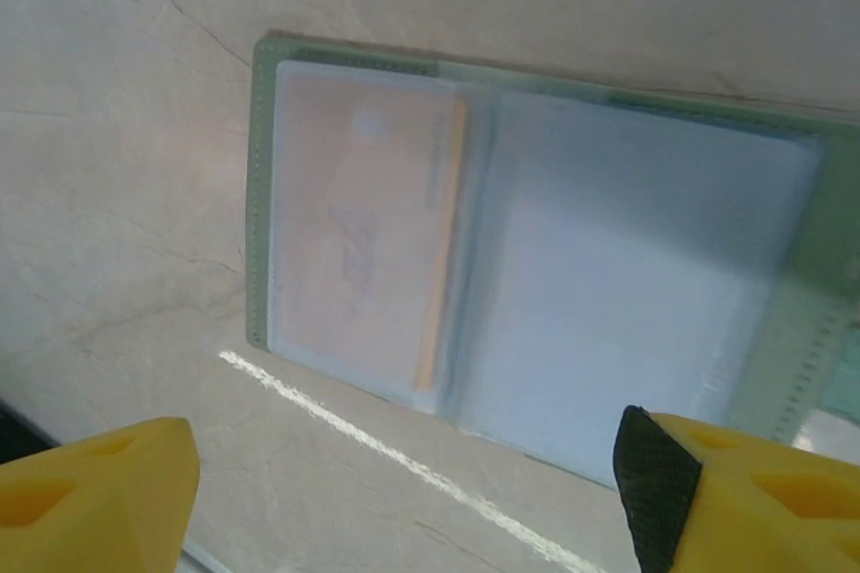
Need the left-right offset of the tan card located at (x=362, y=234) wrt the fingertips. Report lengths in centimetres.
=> Maybe 1.3 centimetres to the left.
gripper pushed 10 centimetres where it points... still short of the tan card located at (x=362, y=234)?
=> No
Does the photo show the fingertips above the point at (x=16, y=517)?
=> Yes.
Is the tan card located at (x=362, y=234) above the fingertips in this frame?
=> Yes.
